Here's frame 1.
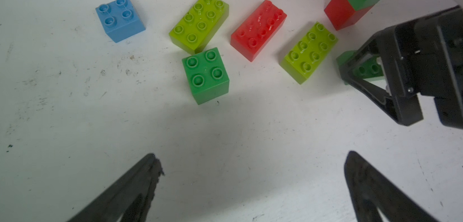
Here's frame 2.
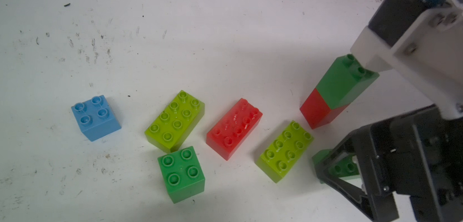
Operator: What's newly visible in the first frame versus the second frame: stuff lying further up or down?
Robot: down
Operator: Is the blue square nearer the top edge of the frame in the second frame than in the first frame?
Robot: no
